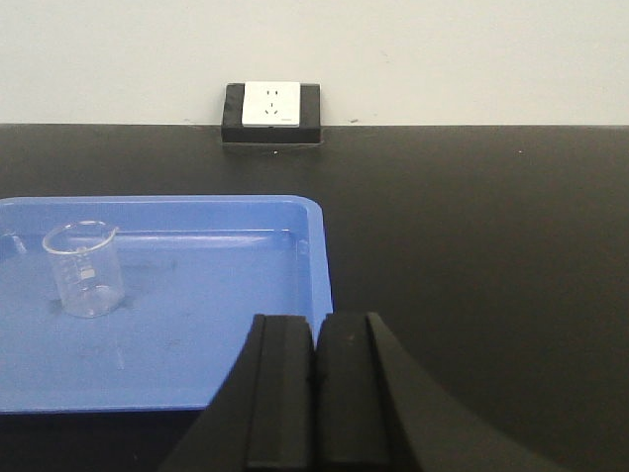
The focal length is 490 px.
Of point [572, 439] and point [376, 232], the more remote from the camera is point [376, 232].
A straight line from point [572, 439] to point [291, 421] would be 273 mm long.
The camera sees point [291, 421] at a depth of 79 mm.
Point [196, 451] appears at a camera distance of 71 mm.
Looking through the camera, point [366, 324] is about 109 mm away.
Relative to the camera, point [542, 328] sits at a depth of 372 mm.
The picture puts point [286, 72] at a depth of 764 mm.
